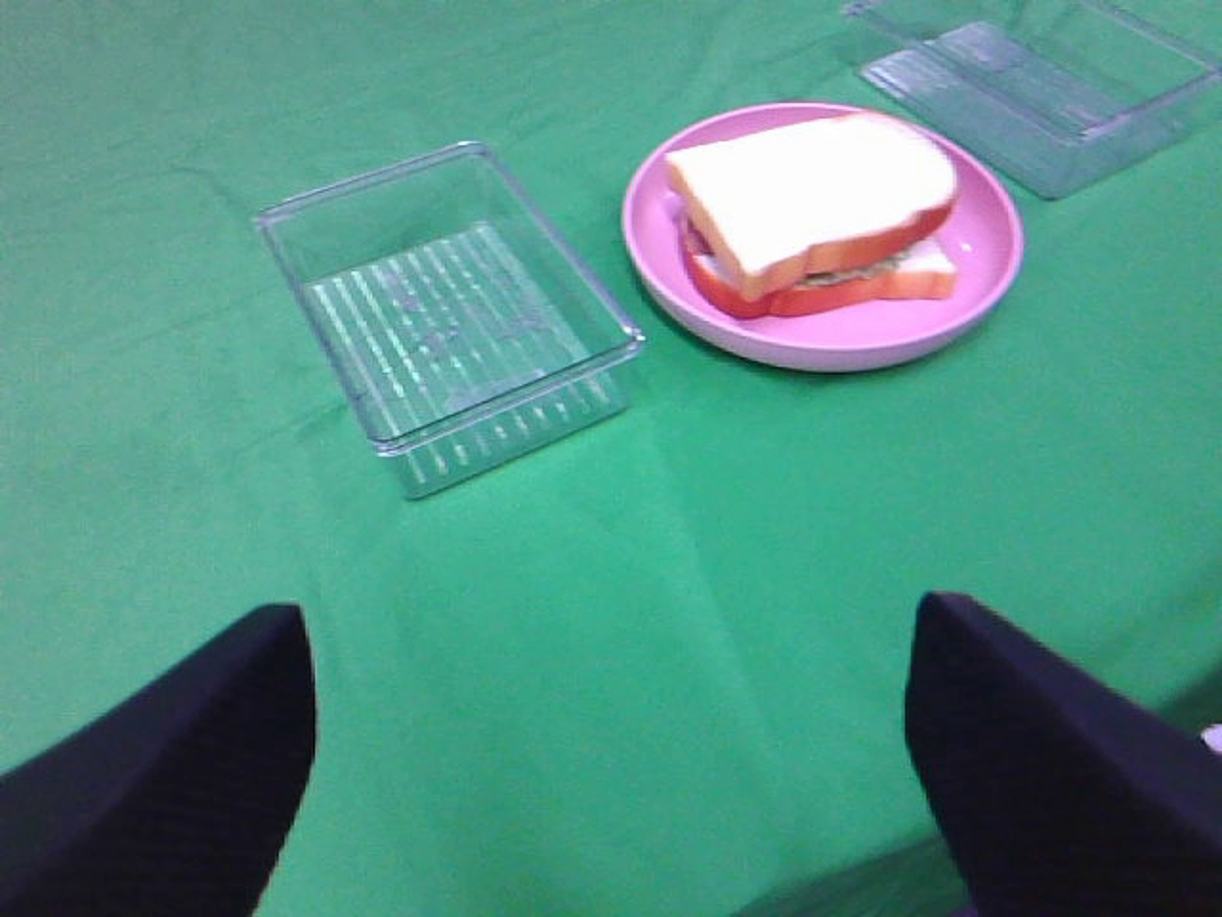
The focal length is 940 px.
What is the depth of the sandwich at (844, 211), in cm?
48.4
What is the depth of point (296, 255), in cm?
52.5
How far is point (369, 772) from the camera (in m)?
0.358
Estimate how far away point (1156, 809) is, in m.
0.072
